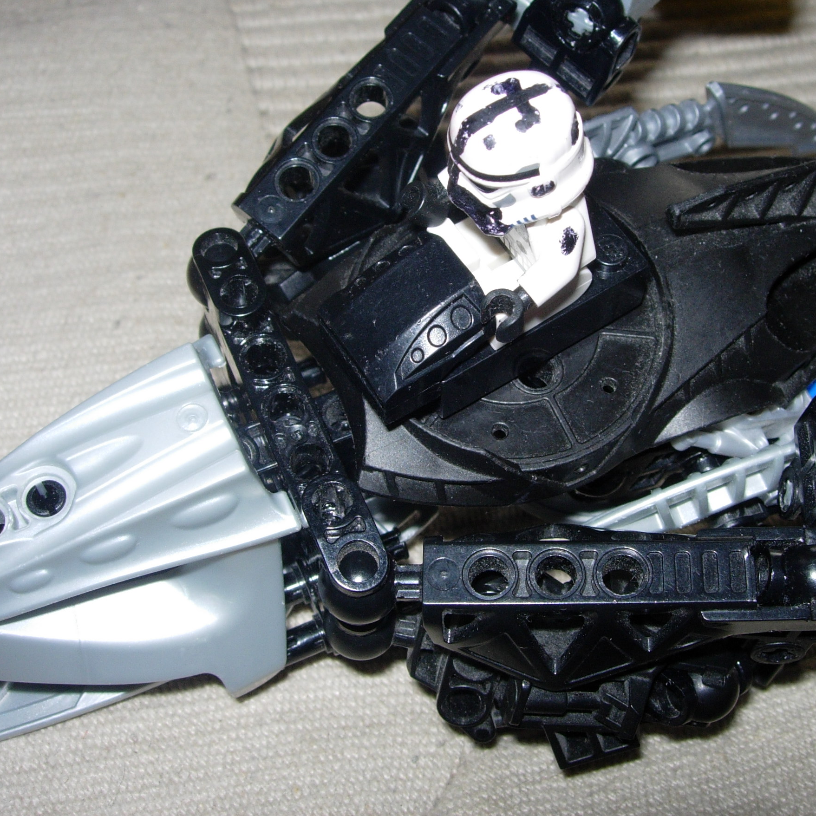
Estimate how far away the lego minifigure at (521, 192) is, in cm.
15.4
